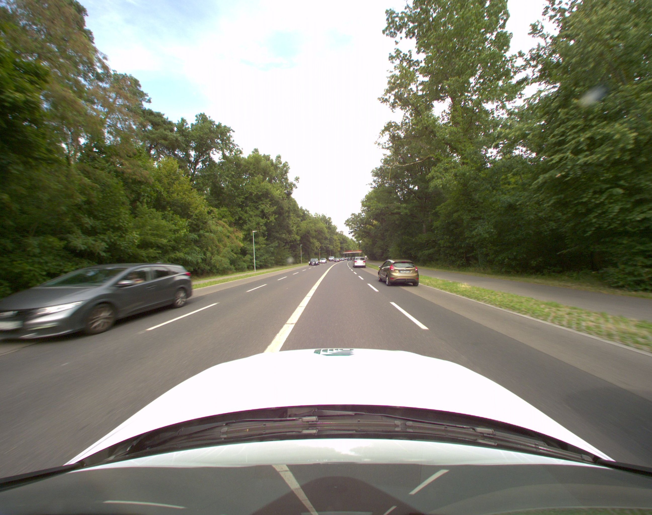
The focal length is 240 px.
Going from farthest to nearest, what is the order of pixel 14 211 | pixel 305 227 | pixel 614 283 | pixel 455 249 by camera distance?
pixel 305 227 → pixel 455 249 → pixel 14 211 → pixel 614 283

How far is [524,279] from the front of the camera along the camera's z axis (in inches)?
544

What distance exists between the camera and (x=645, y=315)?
19.5 ft

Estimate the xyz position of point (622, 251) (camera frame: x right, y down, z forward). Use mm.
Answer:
(10973, -182, 9157)

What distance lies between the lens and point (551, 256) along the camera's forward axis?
17433 millimetres

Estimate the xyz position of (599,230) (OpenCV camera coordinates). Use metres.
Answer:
(14.60, -1.36, 13.25)

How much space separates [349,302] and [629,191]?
35.8 ft

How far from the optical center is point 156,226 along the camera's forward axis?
684 inches

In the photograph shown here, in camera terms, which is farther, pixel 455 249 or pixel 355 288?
pixel 455 249

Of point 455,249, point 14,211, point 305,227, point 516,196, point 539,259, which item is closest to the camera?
point 14,211

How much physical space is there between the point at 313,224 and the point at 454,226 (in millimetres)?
51867

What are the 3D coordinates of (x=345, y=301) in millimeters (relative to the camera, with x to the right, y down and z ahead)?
(521, 1548, 8415)

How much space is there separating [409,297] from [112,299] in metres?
8.99

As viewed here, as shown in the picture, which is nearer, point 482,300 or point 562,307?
point 562,307

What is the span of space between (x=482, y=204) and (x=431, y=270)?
767cm

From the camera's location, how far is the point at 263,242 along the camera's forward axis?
39620 millimetres

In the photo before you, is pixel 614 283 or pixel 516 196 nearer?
pixel 614 283

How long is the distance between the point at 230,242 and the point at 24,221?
16441mm

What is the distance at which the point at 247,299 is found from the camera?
8.97m

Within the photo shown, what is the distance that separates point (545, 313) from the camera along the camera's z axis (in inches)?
250

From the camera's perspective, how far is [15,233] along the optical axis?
37.4 ft

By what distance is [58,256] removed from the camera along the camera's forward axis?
40.1 feet

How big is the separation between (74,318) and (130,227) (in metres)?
11.3
